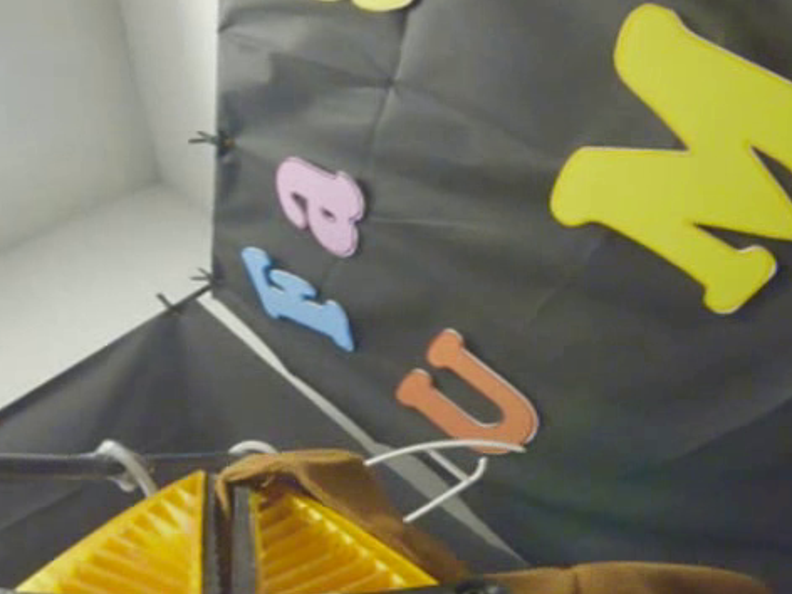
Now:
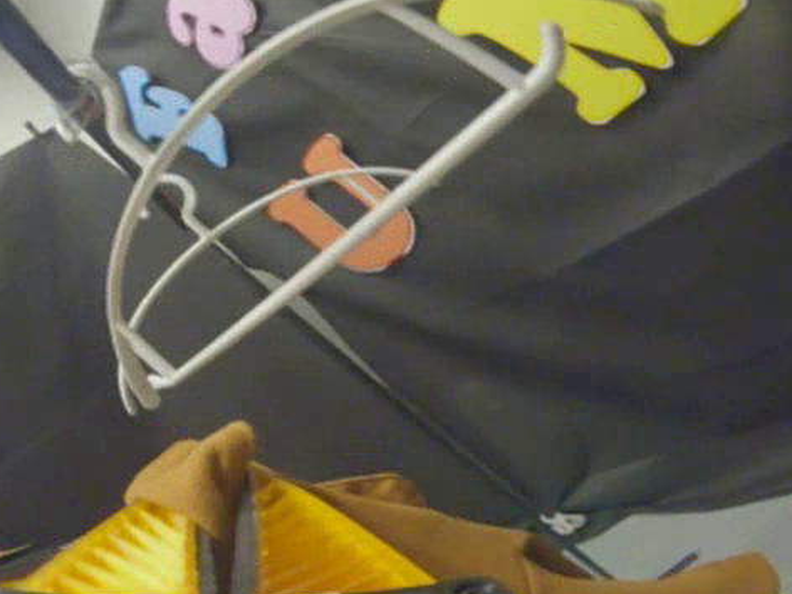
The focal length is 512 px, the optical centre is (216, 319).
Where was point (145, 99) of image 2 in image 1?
[268, 281]
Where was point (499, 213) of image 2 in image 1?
[613, 407]
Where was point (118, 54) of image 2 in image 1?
[237, 232]
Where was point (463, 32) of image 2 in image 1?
[578, 220]
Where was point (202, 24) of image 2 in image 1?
[313, 206]
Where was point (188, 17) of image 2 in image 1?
[299, 198]
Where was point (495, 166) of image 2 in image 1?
[610, 361]
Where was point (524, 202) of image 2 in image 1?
[637, 394]
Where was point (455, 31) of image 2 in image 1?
[569, 219]
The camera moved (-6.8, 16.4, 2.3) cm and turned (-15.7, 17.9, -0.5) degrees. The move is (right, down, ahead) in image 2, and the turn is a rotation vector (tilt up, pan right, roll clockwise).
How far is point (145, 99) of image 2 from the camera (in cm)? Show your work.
Match in image 1: (268, 281)
Lens distortion: too large to triangulate
Depth by eye ≈ 115.4 cm
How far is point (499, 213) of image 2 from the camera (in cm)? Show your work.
Match in image 1: (613, 407)
Lens distortion: too large to triangulate
Depth by eye ≈ 70.0 cm
